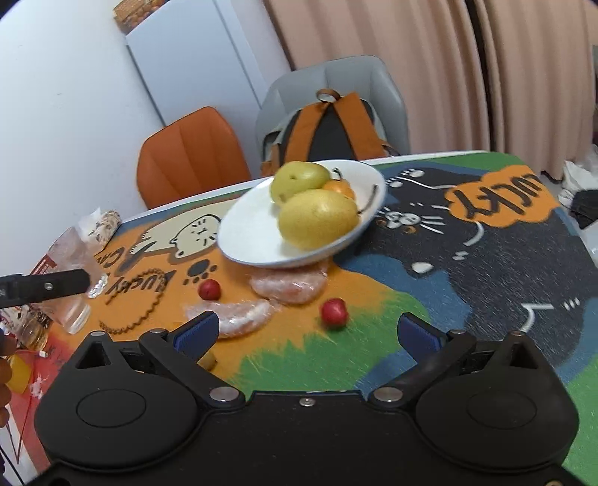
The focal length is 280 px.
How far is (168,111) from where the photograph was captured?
3.467 ft

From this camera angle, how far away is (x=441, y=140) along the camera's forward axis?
1329mm

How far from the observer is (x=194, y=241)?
42.4 cm

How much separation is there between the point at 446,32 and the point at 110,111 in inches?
61.52

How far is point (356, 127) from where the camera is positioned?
0.633 meters

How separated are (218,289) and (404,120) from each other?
60.8 cm

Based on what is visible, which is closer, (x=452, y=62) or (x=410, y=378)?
(x=410, y=378)

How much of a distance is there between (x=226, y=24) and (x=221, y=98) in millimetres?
322

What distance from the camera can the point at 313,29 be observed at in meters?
1.106

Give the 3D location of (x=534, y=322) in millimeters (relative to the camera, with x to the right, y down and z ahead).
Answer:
(176, 58, 155)

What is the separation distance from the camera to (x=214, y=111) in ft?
3.232

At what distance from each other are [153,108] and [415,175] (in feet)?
4.134

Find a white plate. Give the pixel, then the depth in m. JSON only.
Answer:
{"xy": [247, 239], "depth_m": 0.337}

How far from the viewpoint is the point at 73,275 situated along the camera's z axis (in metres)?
0.158

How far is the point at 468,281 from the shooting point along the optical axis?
0.209 m

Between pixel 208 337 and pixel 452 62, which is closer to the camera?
pixel 208 337

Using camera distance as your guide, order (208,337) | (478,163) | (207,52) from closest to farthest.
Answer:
(208,337) < (478,163) < (207,52)

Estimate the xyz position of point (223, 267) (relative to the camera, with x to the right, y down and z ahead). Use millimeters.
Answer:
(-106, 26, 344)
